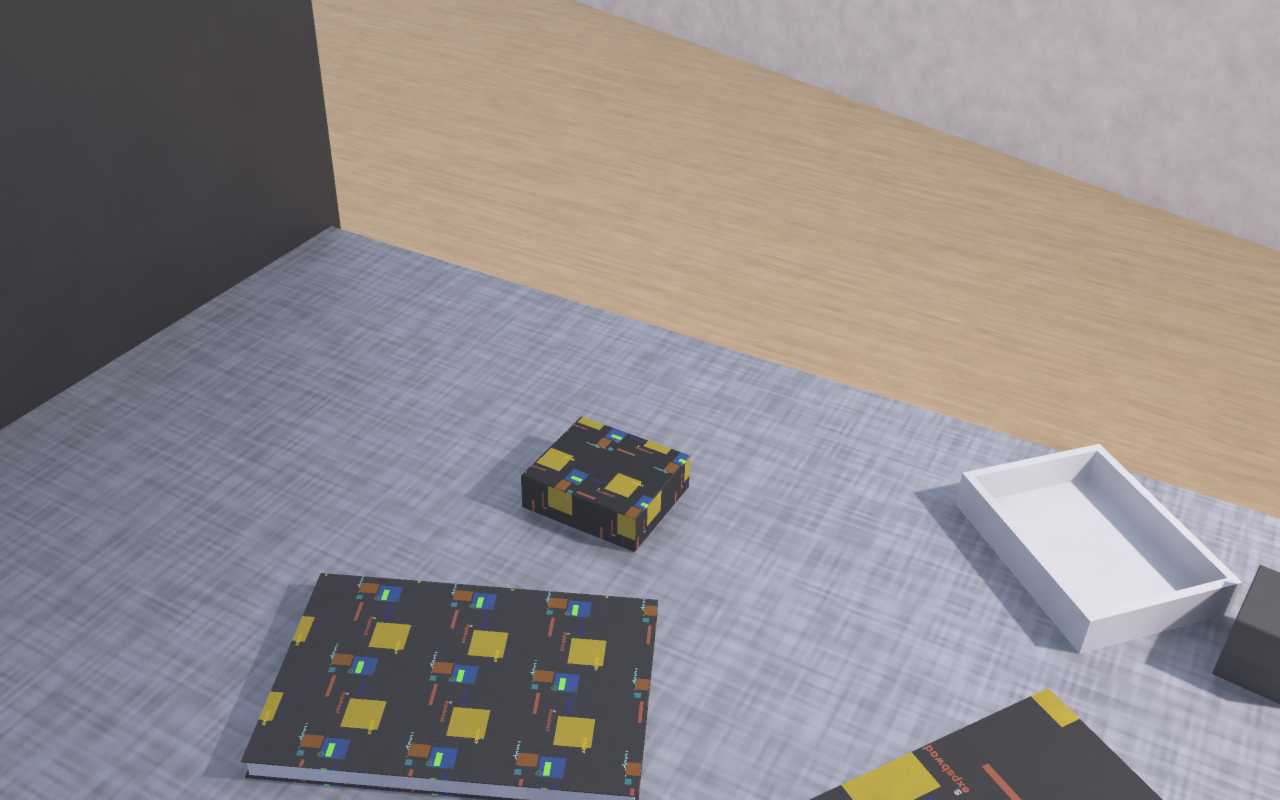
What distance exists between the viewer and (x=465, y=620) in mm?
699

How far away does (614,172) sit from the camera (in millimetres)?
3215

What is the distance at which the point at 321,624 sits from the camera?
694 mm

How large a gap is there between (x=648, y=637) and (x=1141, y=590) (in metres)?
0.306

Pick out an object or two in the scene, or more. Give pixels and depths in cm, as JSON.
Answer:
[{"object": "box", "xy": [606, 483], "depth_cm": 77.8}]

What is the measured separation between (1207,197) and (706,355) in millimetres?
2520

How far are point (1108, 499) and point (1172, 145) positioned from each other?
2.534 m

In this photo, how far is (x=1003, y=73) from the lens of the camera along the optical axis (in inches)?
129.24

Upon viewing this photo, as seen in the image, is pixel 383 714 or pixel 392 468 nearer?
pixel 383 714

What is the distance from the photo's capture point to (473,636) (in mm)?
689

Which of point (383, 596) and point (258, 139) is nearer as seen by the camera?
point (383, 596)

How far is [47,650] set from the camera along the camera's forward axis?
690 mm

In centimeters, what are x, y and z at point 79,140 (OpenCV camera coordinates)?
(-38.2, -17.7, 83.9)

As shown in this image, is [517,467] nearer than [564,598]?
No

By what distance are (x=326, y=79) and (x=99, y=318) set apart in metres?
2.973

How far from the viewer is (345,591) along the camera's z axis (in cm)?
71.5

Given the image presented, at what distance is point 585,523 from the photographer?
77.7 cm

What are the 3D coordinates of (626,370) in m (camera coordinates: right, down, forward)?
(-0.010, -0.022, 0.932)
